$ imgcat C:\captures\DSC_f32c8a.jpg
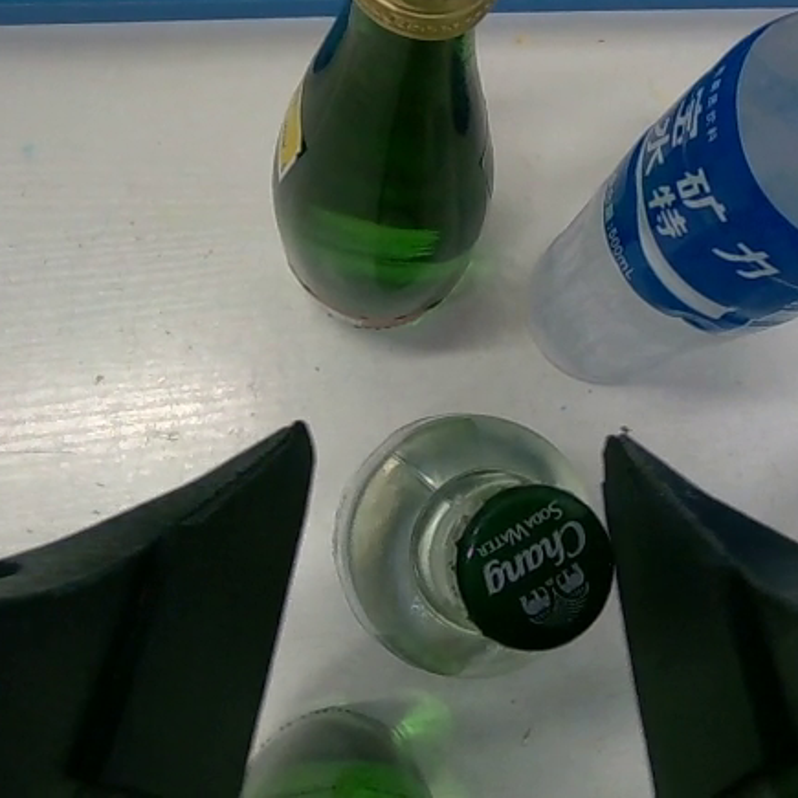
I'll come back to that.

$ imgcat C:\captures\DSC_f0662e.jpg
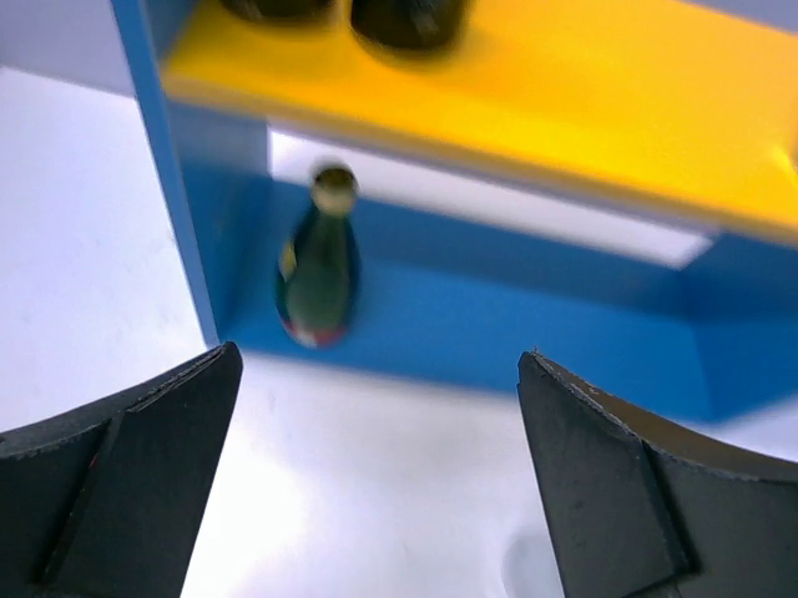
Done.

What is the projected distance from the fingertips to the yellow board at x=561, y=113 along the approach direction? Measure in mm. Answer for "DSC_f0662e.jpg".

144

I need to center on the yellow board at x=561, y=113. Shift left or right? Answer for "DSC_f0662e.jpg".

right

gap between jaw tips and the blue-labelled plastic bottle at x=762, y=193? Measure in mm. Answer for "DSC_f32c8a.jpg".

82

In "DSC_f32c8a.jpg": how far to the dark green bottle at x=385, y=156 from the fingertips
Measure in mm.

68

